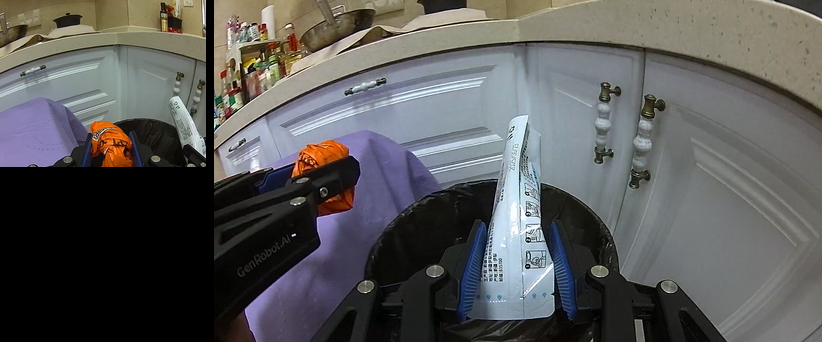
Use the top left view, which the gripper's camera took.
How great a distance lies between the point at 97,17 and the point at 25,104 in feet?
3.168

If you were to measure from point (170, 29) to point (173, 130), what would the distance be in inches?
27.75

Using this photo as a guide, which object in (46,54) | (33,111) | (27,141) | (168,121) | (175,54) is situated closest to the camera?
(27,141)

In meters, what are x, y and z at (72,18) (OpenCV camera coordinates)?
(-0.202, -0.430, 0.692)

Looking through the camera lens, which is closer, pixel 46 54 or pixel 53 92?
pixel 46 54

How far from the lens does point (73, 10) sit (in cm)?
94.3

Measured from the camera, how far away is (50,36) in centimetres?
49.9

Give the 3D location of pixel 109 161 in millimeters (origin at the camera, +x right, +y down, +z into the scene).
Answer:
(5, 59, 79)

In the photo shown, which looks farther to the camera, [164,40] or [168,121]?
[168,121]

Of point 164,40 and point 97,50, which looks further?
point 97,50

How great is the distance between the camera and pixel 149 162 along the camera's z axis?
0.062m

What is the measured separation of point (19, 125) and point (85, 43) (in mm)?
410

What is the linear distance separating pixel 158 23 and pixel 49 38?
0.719 metres

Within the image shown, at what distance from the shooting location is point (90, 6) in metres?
0.991

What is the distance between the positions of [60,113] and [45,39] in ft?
1.148

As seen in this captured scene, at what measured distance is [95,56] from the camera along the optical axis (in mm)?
576

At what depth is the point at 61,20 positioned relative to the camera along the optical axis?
0.680m

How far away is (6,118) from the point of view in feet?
0.871

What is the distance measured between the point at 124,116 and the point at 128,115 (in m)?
0.047

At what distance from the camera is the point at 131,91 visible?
0.619 metres

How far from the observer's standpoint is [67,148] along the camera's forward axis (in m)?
0.182

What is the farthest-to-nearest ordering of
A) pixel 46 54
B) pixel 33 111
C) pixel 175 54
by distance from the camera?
1. pixel 46 54
2. pixel 175 54
3. pixel 33 111

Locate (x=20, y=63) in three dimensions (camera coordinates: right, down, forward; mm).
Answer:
(-340, -100, 420)
